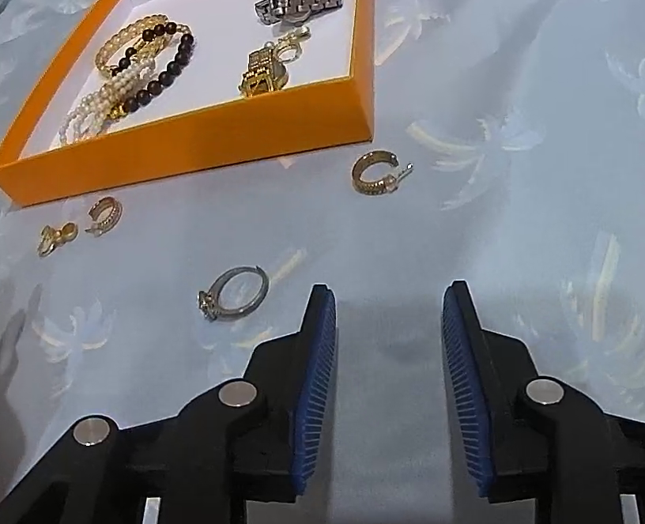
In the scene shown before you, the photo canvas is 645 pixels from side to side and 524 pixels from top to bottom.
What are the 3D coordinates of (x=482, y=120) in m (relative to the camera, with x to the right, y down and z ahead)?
(0.057, -0.050, 0.164)

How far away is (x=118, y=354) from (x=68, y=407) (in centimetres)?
3.1

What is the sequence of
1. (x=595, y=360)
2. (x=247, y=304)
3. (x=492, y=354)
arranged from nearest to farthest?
(x=492, y=354) < (x=595, y=360) < (x=247, y=304)

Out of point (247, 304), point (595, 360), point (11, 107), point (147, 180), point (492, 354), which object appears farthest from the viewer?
point (11, 107)

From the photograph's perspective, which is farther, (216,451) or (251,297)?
(251,297)

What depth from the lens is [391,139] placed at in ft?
0.575

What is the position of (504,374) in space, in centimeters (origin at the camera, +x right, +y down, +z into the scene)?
(3.3, 2.2, 8.6)

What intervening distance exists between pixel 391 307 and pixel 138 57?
0.756ft

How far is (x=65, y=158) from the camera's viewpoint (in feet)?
0.660

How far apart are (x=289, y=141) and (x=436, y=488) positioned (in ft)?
0.428

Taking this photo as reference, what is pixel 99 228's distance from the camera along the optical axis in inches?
7.98

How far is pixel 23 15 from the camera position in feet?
1.395

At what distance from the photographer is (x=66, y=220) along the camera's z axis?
0.217m

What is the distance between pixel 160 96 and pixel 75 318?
0.131 meters

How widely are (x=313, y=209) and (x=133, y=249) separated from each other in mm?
78

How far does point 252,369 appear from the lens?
95 mm

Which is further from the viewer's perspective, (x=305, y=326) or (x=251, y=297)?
(x=251, y=297)

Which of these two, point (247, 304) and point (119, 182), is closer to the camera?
point (247, 304)

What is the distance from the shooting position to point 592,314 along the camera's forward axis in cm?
11.8

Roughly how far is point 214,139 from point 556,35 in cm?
14.8

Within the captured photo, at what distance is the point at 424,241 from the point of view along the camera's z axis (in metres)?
0.148

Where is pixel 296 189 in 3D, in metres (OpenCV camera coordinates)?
(-0.010, -0.026, 0.179)

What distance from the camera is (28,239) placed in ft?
0.726
